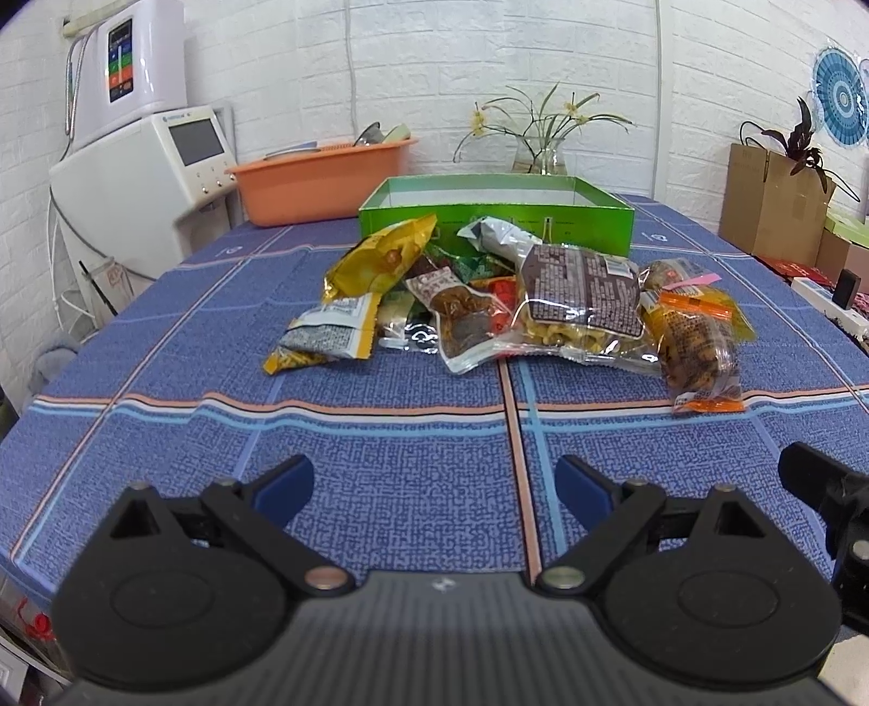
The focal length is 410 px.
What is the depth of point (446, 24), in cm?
60.4
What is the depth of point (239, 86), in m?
0.659
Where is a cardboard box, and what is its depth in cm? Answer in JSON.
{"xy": [774, 214], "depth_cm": 62.9}
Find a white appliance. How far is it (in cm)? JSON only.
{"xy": [146, 192], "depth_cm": 56.7}
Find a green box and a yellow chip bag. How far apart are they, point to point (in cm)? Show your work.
Green box: at (562, 209), depth ≈ 36.0 cm
Yellow chip bag: at (375, 265), depth ≈ 28.4 cm
Difference across the image ≈ 18.0 cm
Depth difference = 36.0 - 28.4 = 7.6 cm
Straight-line distance = √(difference across the image² + depth difference²) = √(18.0² + 7.6²) = 19.5 cm
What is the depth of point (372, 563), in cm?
15.4
